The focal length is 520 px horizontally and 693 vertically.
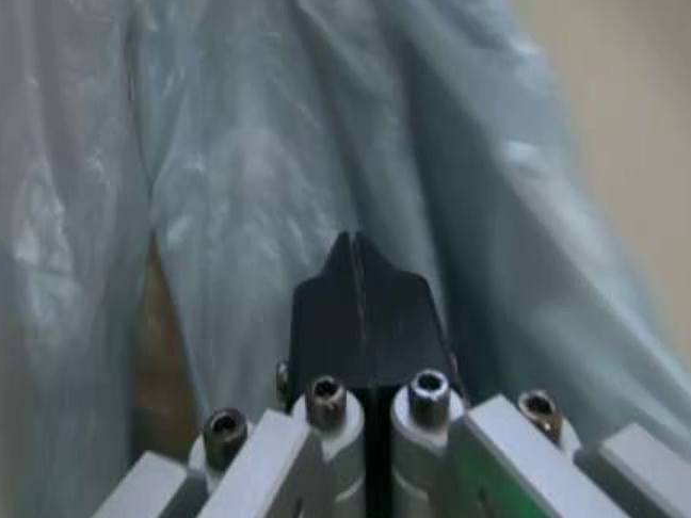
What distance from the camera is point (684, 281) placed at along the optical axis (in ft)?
1.06

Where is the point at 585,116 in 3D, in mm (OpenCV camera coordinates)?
(157, -71, 347)

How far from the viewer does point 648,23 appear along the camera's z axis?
30.8 centimetres

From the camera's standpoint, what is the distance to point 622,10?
318mm

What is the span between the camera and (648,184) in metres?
0.33

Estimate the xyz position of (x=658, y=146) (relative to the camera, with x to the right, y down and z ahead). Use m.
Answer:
(0.187, -0.051, 0.319)

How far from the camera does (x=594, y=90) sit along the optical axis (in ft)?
1.11

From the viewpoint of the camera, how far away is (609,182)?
0.34 meters

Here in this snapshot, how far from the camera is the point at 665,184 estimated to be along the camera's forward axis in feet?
1.05

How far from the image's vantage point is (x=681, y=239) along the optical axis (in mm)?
320

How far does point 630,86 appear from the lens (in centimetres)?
32.3
